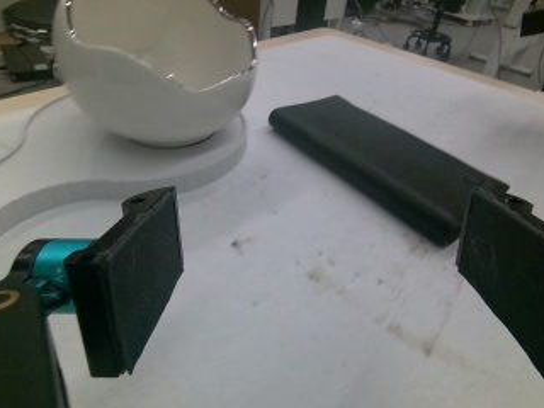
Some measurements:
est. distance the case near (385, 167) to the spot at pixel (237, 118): 13.8 cm
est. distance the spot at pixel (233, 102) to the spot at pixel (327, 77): 25.6 cm
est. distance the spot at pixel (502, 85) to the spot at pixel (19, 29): 108.5 cm
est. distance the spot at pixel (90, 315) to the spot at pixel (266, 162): 24.9 cm
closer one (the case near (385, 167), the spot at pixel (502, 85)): the case near (385, 167)
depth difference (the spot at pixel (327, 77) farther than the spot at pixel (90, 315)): 41.5 cm
